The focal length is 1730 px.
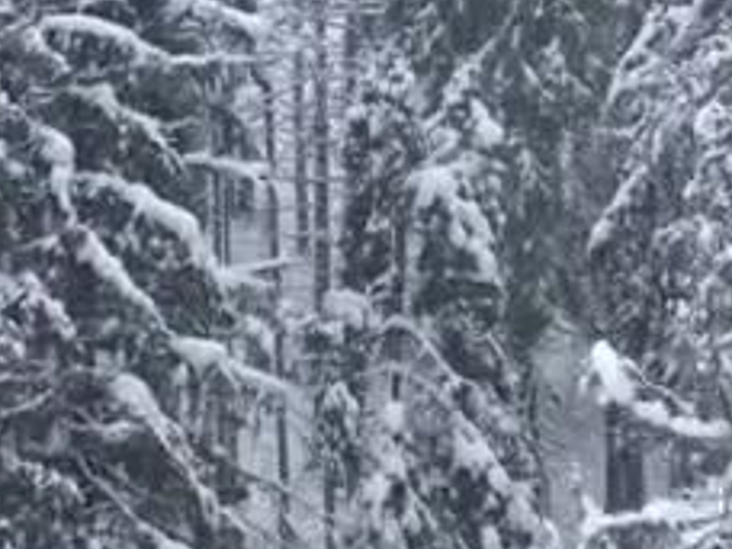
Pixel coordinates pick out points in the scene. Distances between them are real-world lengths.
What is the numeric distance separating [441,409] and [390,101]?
348 centimetres

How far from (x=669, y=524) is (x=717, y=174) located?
9.29ft

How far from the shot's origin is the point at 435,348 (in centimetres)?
1894

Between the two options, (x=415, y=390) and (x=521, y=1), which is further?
(x=521, y=1)

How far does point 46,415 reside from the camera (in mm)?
14199

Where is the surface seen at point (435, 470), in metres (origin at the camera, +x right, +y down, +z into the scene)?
(0.76, 2.16, 19.11)

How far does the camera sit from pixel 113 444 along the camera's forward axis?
48.3ft

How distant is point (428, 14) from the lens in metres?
23.5

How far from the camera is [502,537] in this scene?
19145mm

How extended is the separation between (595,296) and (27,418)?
379 inches

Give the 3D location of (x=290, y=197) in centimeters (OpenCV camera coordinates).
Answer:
(-188, -192, 4305)

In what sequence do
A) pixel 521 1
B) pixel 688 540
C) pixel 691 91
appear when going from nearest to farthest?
pixel 688 540, pixel 691 91, pixel 521 1

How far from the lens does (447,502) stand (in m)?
19.0

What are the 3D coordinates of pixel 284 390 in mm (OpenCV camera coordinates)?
(-705, 995, 14885)

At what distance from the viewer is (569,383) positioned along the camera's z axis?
26.0 meters

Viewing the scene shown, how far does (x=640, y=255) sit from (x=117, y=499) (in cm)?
648

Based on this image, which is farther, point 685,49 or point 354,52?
point 354,52

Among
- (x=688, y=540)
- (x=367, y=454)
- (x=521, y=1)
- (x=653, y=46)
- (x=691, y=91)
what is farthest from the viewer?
(x=521, y=1)

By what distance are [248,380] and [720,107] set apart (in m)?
5.33

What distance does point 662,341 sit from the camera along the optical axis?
1422 cm

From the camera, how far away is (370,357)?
19.2 metres

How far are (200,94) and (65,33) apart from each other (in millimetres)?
1664

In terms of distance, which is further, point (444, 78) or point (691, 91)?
point (444, 78)
